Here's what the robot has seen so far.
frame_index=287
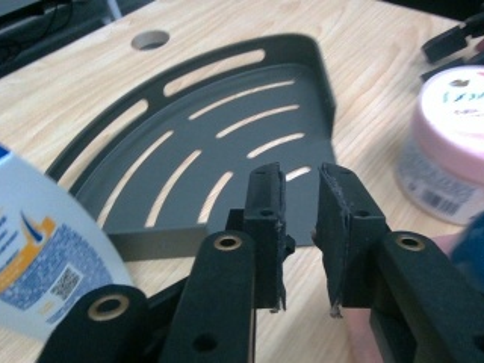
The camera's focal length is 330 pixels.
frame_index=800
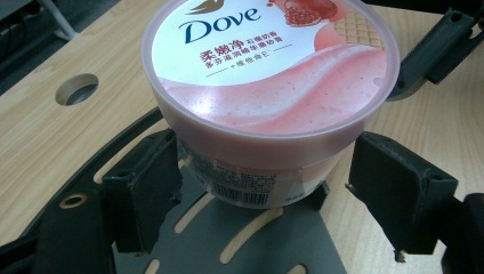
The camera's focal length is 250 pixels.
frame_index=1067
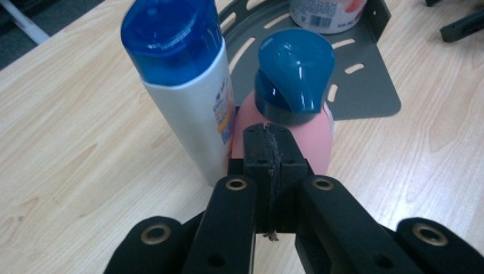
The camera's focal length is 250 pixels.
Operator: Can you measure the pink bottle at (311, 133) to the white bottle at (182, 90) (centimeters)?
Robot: 7.4
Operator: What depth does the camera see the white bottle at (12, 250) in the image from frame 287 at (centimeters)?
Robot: 14.3
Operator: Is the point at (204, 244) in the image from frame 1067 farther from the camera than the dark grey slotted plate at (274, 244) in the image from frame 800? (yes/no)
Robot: no
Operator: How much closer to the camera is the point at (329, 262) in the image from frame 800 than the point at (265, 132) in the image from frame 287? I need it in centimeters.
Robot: 14.8
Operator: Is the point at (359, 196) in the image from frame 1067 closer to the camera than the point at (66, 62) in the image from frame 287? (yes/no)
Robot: yes
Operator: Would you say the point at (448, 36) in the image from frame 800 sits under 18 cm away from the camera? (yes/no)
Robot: yes
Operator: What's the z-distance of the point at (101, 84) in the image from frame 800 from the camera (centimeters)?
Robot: 27.9
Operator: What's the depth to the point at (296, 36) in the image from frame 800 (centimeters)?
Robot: 8.3
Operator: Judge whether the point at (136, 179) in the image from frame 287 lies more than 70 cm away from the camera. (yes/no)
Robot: no
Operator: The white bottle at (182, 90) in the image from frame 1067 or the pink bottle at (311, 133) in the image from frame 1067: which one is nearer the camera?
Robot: white bottle
